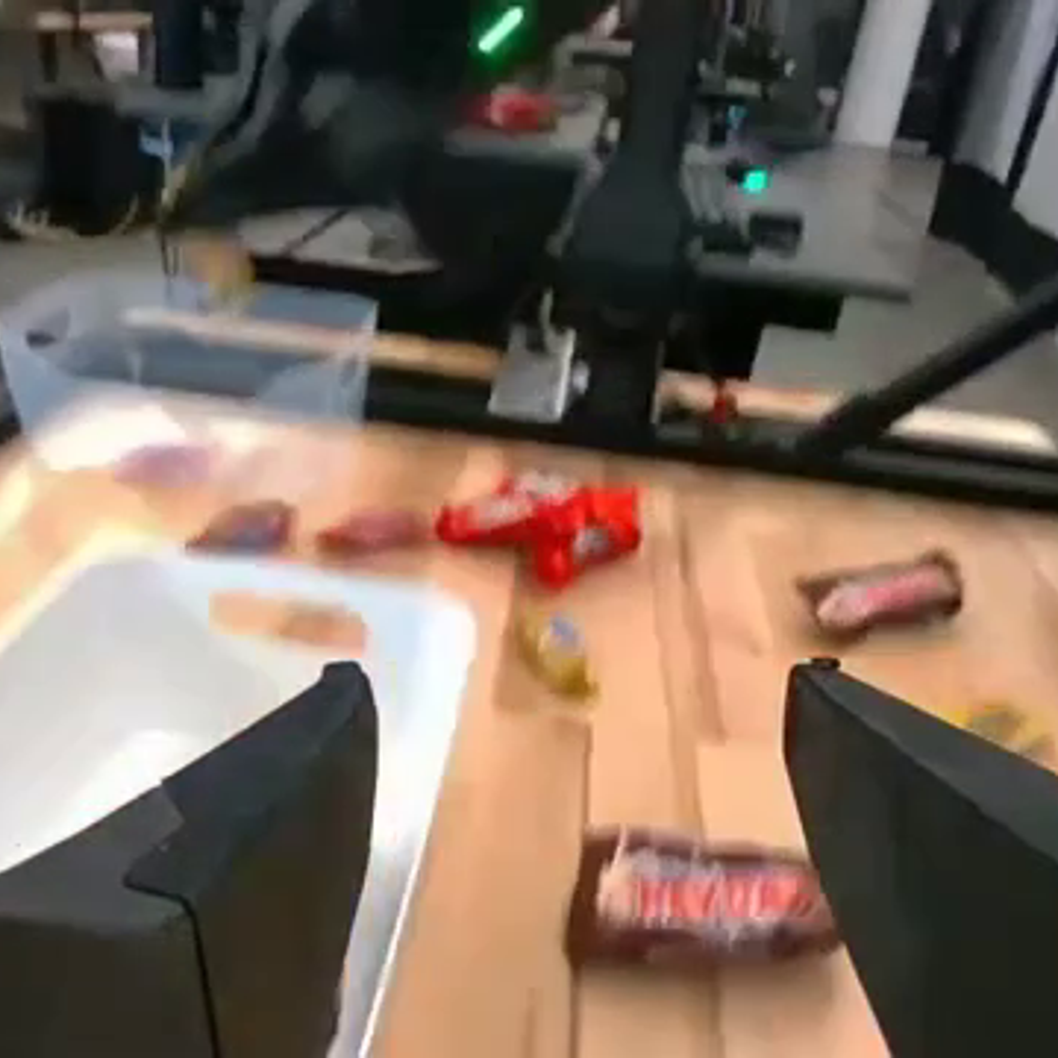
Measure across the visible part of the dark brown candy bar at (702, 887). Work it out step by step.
True size: about 3.4 cm
Opposite edges: (702, 847), (702, 962)
Size in pixels = 962 - 847 = 115 px
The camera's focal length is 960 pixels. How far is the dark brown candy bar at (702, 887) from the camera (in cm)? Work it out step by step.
Distance = focal length * true size / size in pixels = 960 * 3.4 / 115 = 28.4 cm
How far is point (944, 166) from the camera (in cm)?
572.0
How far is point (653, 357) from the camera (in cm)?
62.5
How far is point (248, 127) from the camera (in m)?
0.33
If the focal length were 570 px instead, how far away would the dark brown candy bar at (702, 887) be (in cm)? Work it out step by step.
Distance = focal length * true size / size in pixels = 570 * 3.4 / 115 = 16.9 cm
